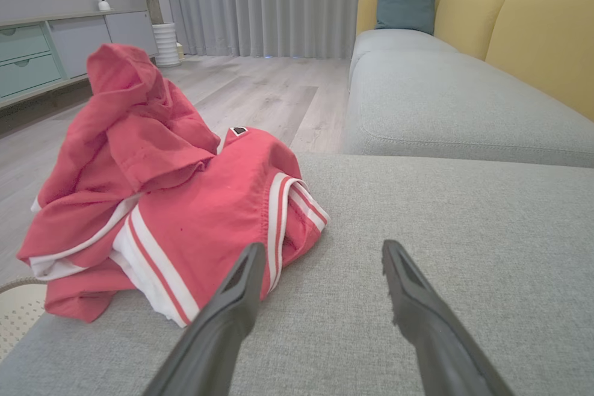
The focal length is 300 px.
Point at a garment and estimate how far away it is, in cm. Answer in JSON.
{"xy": [177, 200], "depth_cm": 18.9}
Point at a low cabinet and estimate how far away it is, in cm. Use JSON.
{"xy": [2, 61], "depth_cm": 138.0}
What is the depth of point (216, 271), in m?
0.191
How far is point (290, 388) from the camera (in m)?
0.165
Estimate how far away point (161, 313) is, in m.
0.194
